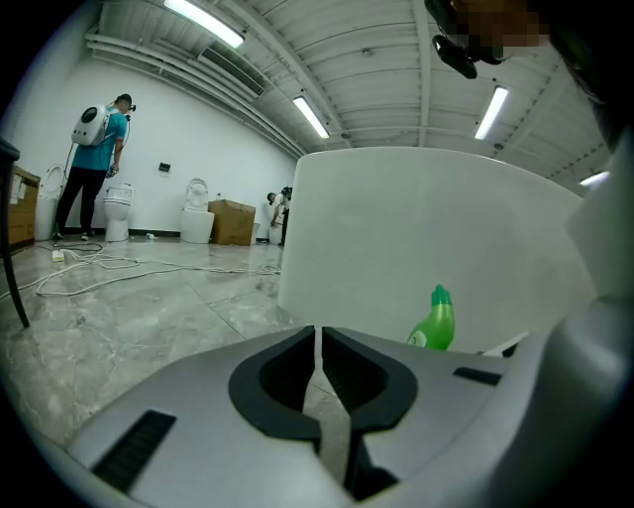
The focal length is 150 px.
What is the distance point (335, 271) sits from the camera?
0.429 metres

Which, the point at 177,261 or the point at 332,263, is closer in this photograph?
the point at 332,263

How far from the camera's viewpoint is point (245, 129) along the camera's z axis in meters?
2.509

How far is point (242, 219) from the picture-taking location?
219.6 cm

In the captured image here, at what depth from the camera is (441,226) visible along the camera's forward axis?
297 mm

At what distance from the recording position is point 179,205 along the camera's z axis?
190.9 cm

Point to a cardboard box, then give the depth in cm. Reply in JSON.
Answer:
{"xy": [230, 221], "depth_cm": 202.4}

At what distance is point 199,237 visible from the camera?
1750 mm

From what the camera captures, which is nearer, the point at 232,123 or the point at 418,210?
the point at 418,210

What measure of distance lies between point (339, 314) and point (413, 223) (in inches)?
12.61

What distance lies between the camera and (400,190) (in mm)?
340

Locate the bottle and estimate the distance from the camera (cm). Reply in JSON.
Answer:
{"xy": [435, 322], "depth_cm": 17.5}

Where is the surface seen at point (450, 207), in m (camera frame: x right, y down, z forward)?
(0.325, -0.111, 0.284)

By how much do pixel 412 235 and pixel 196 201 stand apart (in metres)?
2.733

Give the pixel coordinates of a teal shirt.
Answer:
(97, 150)

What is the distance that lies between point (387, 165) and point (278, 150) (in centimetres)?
414.6

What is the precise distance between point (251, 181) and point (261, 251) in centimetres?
199.1

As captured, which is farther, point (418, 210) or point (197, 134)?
point (197, 134)

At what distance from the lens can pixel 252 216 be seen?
7.677 feet

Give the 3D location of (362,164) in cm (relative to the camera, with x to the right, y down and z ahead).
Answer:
(13.2, -25.8, 38.5)
